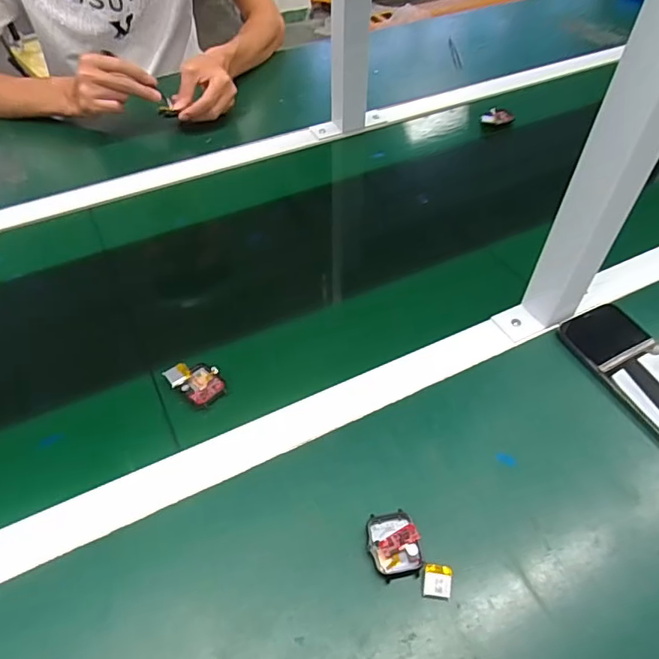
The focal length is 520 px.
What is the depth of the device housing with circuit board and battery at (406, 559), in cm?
38.9
